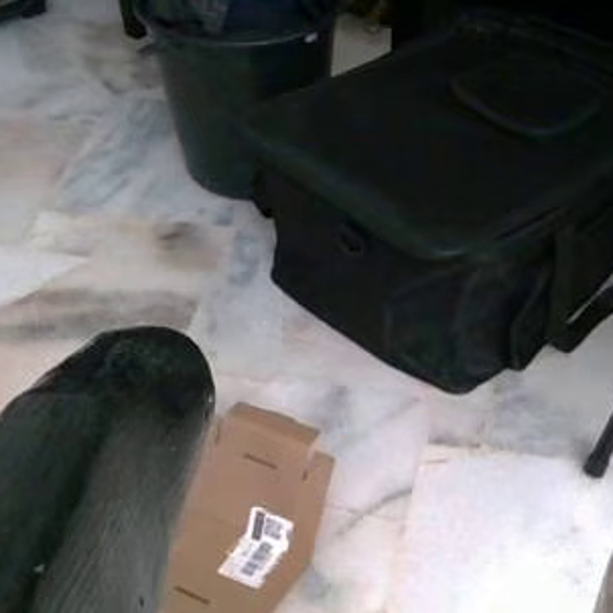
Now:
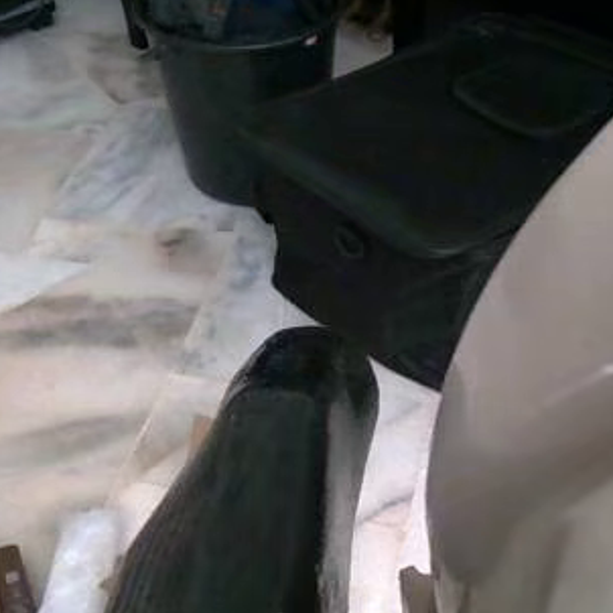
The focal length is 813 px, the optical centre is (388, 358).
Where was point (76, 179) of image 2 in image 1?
[73, 171]
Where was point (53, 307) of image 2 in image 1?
[54, 301]
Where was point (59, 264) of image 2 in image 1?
[58, 258]
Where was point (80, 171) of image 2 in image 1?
[77, 163]
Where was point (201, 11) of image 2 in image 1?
[202, 6]
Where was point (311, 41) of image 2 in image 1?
[311, 38]
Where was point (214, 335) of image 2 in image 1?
[214, 330]
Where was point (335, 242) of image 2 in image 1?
[336, 240]
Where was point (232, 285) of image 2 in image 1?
[231, 279]
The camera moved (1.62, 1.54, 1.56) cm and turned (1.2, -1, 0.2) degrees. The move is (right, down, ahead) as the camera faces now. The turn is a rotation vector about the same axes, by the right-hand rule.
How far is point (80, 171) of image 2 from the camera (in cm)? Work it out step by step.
In image 1: (77, 163)
Lens distortion: small
Corrected for the turn = (77, 163) rotated by (-1.2, 1, -0.2) degrees = (94, 183)
Shift in x = 94 − 80 = 14 px
Pixels from centre = 94 − 388 = -294 px
Depth = (focal length × move right − pixels from centre × move ahead) / shift = (813 × 1.62 − (-294) × 1.56) / 14 = (1317.06 − (-458.64)) / 14 = 1775.7 / 14 = 126.8 cm
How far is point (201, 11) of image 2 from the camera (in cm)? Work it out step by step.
In image 1: (202, 6)
Lens distortion: small
Corrected for the turn = (202, 6) rotated by (-1.2, 1, -0.2) degrees = (217, 28)
Shift in y = 28 − 11 = 17 px
Pixels from centre = 28 − 358 = -330 px
Depth = (focal length × move down − pixels from centre × move ahead) / shift = (813 × 1.54 − (-330) × 1.56) / 17 = (1252.02 − (-514.8)) / 17 = 1766.82 / 17 = 103.9 cm
